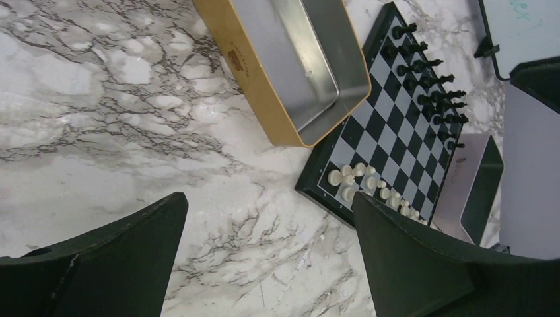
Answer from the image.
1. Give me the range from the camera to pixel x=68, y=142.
I'd estimate 19.5 cm.
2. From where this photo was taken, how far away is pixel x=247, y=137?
It's about 27.8 cm away.
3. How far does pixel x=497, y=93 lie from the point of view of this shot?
Depth: 65.9 cm.
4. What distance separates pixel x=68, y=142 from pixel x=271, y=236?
The distance is about 19.7 cm.
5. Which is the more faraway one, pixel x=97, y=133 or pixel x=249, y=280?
Pixel x=249, y=280 is further away.
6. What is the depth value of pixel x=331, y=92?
Pixel x=331, y=92 sits about 33.6 cm away.
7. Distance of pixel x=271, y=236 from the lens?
I'd estimate 30.3 cm.
